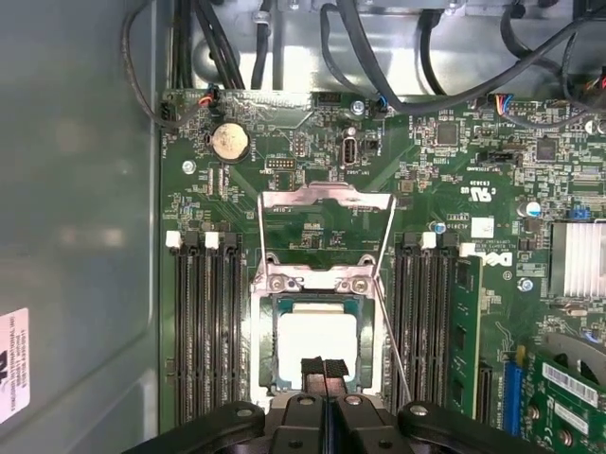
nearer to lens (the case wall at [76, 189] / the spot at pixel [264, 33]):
The case wall at [76, 189].
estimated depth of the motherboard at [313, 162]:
0.21 m.
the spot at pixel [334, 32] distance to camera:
0.23 m.
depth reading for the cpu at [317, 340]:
0.21 m.
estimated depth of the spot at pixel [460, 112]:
0.22 m.
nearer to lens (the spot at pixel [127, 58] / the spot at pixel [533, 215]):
The spot at pixel [127, 58].
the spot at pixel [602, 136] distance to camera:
0.22 m.
